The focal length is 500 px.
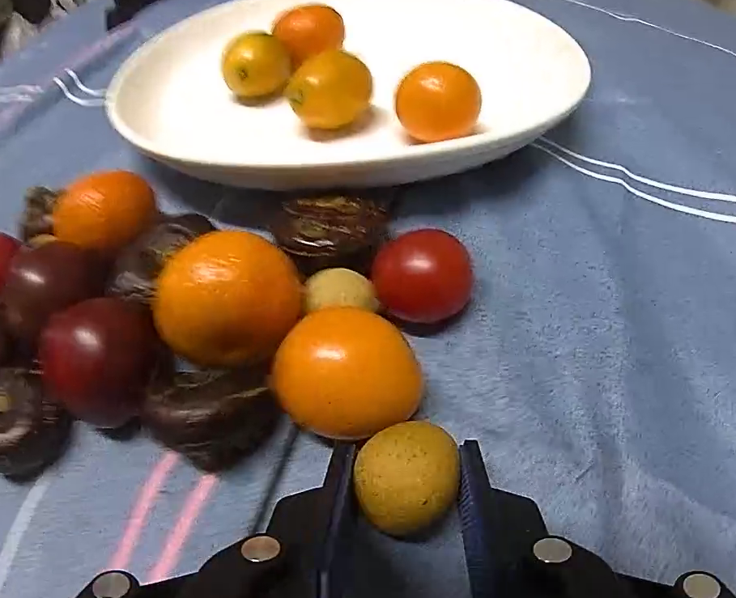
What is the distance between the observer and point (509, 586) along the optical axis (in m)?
0.067

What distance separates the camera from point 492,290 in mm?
166

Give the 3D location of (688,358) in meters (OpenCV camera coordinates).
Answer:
(0.109, 0.019, 0.144)

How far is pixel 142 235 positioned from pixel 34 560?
0.388ft

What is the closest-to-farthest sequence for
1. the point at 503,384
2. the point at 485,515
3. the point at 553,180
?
the point at 485,515, the point at 503,384, the point at 553,180

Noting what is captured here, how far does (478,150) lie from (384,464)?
0.376ft

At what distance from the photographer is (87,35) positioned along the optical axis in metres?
0.414

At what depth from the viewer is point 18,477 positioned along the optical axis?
12.7 cm

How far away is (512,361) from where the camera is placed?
0.482 ft

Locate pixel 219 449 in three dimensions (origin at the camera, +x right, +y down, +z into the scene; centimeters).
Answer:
(-4.3, 4.3, 13.4)

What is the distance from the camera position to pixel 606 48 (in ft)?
1.040

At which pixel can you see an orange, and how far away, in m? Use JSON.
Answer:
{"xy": [346, 372], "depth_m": 0.118}

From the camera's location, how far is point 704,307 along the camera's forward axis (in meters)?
0.157

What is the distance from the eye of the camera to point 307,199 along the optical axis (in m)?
0.174

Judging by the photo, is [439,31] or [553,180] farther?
[439,31]

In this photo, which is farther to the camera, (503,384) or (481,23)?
(481,23)

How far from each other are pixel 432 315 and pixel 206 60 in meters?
0.249

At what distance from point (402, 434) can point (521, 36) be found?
26.1 centimetres
